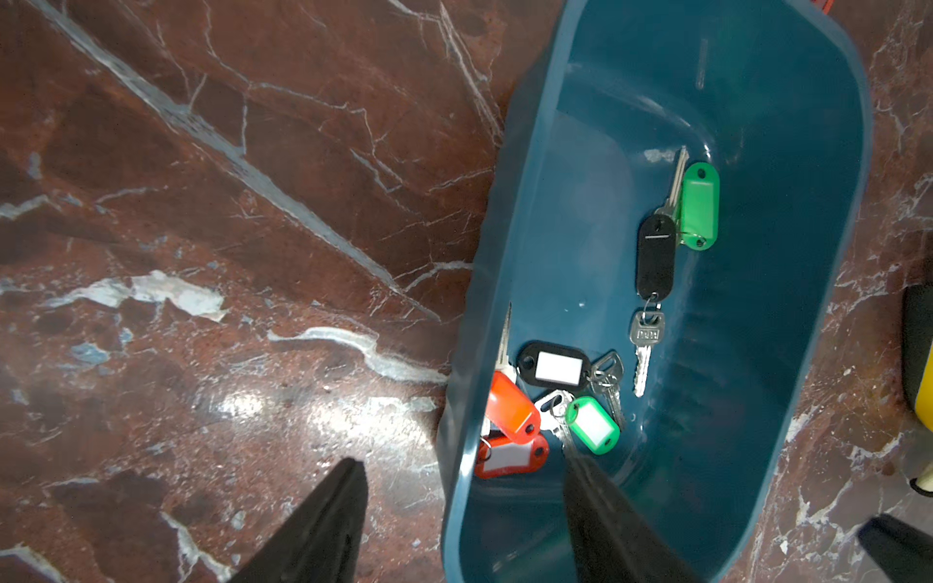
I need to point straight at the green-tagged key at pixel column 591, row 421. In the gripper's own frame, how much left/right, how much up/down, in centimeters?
The gripper should go 7.6 cm right and 6.6 cm down.
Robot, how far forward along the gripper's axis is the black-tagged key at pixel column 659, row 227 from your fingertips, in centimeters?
Approximately 12.3 cm.
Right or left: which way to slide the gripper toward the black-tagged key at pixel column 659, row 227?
I'd say right.
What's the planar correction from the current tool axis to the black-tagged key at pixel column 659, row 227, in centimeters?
To line the gripper up with the black-tagged key at pixel column 659, row 227 in its own frame, it should move 11.4 cm right and 3.2 cm up.
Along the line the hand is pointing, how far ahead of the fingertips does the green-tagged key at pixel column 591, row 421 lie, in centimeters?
Something like 7.9 cm.
